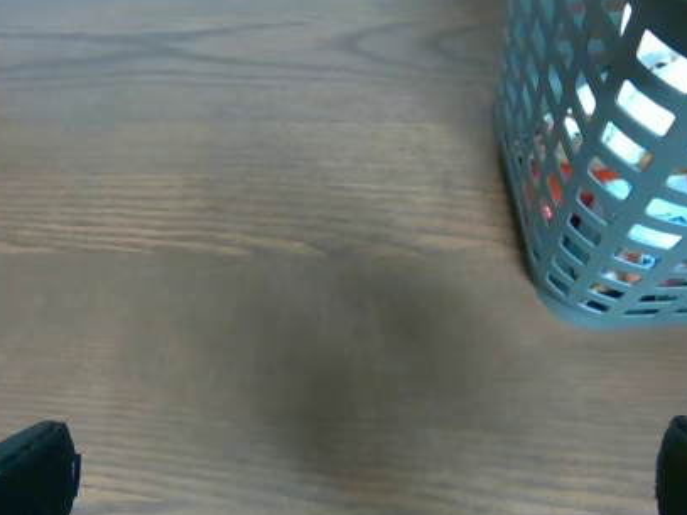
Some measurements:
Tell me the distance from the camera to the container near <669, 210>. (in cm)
24.8 centimetres.
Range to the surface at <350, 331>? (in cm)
39.5 centimetres.
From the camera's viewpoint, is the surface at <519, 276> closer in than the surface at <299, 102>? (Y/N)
Y.
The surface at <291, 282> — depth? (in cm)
41.8 centimetres.
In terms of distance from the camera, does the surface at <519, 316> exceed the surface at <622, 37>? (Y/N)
Y.
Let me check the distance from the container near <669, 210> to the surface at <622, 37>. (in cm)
8.6 centimetres.
